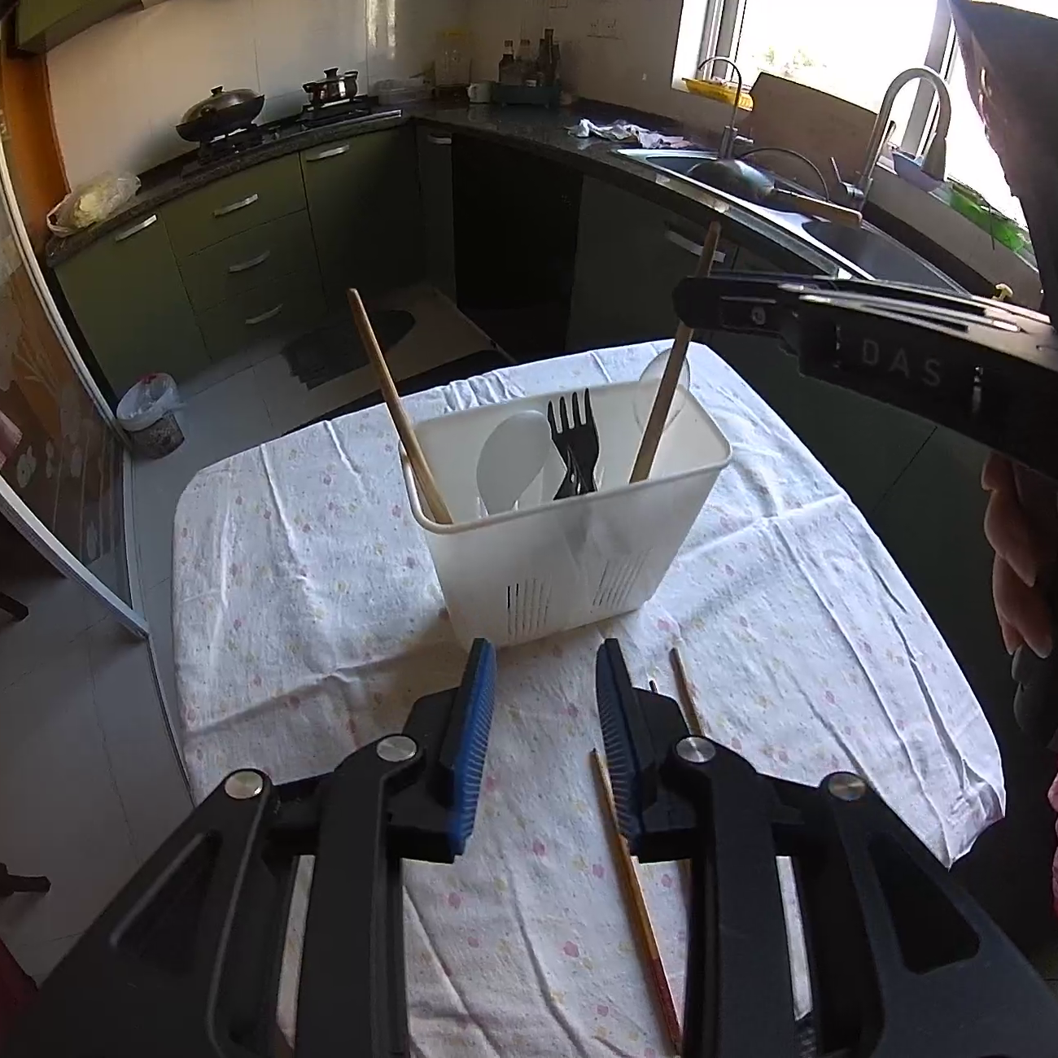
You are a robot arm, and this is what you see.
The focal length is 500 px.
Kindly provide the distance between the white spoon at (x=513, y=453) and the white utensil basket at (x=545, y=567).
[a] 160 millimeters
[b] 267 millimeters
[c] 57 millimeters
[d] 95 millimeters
c
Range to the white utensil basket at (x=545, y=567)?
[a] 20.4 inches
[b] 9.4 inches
b
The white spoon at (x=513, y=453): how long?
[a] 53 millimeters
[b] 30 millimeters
a
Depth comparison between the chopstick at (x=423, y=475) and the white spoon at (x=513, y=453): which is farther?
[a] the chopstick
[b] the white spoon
b
